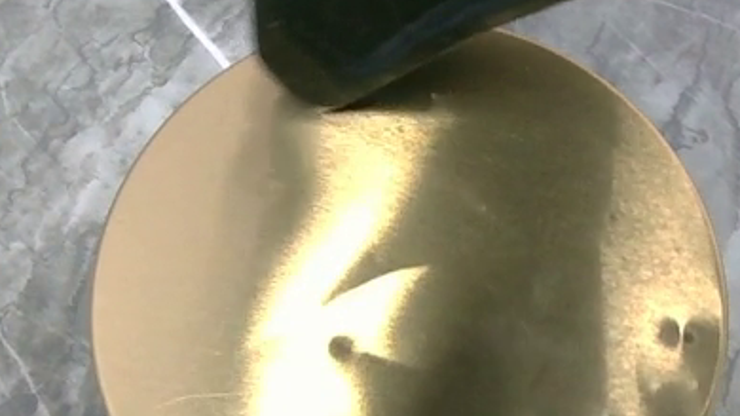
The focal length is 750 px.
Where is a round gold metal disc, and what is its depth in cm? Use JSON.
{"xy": [410, 329], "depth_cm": 9.2}
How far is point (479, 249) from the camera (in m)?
0.10
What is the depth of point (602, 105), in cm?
10.7
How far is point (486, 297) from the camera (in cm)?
9.4
